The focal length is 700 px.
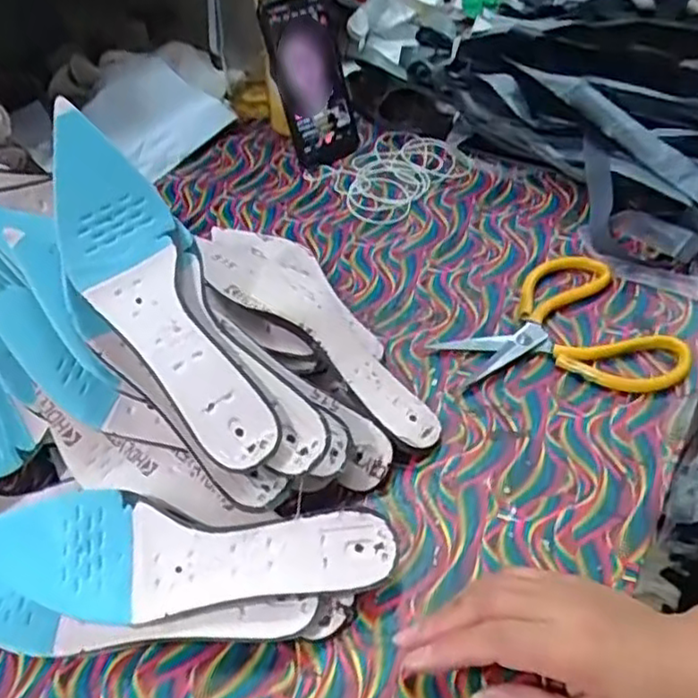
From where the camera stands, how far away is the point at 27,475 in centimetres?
49.4

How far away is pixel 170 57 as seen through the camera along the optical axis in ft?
2.812

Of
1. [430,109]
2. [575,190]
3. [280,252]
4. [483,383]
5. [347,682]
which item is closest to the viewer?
[347,682]

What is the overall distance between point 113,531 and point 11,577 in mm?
56

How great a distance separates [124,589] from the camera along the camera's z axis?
39.1 cm

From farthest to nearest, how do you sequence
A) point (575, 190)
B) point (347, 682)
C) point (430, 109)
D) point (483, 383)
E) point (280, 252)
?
point (430, 109), point (575, 190), point (280, 252), point (483, 383), point (347, 682)

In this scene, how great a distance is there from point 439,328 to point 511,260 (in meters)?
0.110

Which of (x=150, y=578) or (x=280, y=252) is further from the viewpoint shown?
(x=280, y=252)

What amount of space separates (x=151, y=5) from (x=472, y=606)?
110.3 centimetres

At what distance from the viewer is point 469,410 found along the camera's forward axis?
0.515 metres

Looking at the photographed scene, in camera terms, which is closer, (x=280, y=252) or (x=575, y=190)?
(x=280, y=252)

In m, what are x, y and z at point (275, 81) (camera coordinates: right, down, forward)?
(-0.079, -0.286, 0.745)

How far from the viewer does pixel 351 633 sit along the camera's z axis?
1.317 feet

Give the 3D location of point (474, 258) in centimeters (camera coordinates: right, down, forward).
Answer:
(11.5, -8.3, 63.5)

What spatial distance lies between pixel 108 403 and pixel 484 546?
9.92 inches

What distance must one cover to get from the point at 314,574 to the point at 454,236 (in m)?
0.382

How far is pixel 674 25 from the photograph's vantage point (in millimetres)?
761

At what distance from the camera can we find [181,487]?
0.427 m

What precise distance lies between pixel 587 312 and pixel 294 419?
288 millimetres

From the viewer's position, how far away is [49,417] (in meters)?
0.439

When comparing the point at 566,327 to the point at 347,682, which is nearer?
the point at 347,682

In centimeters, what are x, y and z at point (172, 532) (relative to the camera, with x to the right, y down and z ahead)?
(-10.3, 10.6, 40.5)

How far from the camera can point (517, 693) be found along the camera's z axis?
346 mm
